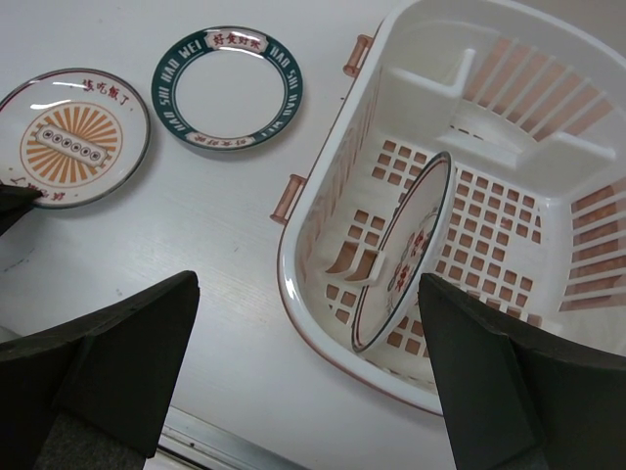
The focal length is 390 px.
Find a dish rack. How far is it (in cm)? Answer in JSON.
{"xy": [323, 186], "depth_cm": 33.1}
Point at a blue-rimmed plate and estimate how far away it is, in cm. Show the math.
Location: (227, 93)
Edge pixels: (152, 88), (302, 88)
Size in the image = 302 - 152 = 150 px
Actual size ~ 19.9 cm
Distance from the camera = focal length * actual size / size in the image = 390 * 19.9 / 150 = 51.7 cm
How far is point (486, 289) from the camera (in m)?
0.460
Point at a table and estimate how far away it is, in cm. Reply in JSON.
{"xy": [196, 245], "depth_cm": 46.3}
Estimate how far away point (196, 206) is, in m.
0.478
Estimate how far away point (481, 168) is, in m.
0.504
